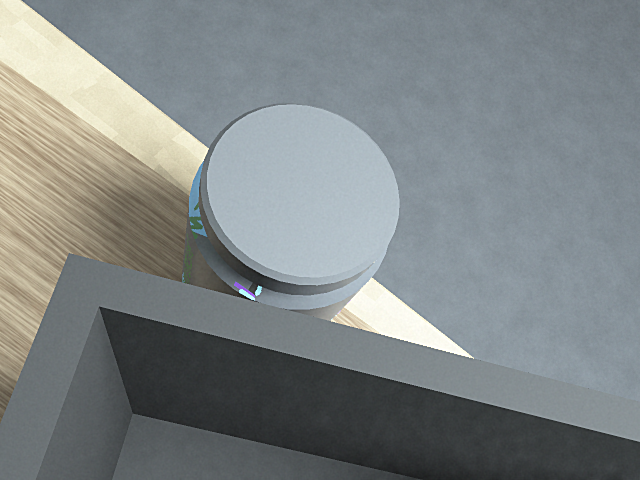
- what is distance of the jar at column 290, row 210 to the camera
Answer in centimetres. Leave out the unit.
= 20.6
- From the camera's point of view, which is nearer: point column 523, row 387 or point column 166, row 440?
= point column 523, row 387
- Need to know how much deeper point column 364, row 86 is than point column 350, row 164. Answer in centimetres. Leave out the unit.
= 108.9
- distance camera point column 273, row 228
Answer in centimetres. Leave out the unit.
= 20.2
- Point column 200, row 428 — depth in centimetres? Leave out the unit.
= 27.3
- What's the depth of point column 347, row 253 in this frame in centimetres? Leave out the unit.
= 20.5
